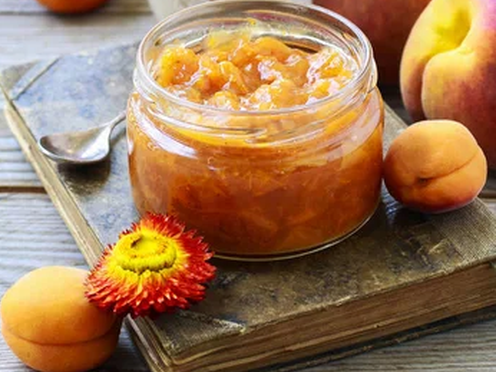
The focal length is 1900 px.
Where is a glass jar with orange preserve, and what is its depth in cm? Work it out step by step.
Pixel: (257, 125)
Edges: (154, 28), (357, 229)
Span in the image = √((357 − 154)² + (229 − 28)²) = 286 px
Actual span ≈ 11.4 cm
Depth = focal length × actual span / span in the image = 1900 × 11.4 / 286 = 75.7 cm
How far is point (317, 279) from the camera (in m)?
0.75
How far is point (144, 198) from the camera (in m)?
0.77
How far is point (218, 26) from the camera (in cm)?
82.6
